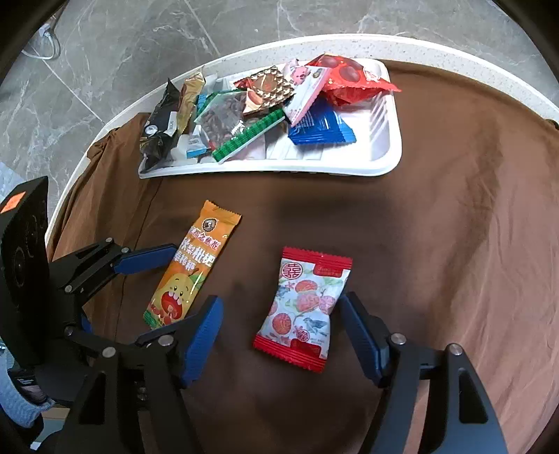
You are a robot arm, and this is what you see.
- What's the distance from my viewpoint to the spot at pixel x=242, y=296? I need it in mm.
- About 150 millimeters.
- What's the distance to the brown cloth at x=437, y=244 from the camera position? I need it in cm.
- Looks like 11.8 centimeters.
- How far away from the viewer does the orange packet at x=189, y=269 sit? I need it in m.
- Its depth is about 0.166 meters.
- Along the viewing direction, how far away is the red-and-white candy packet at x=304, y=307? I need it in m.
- 0.125 meters or so.
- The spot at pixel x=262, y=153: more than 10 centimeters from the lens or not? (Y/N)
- Y
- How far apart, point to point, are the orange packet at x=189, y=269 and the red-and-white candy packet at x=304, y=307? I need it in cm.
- Roughly 10.1 centimeters.
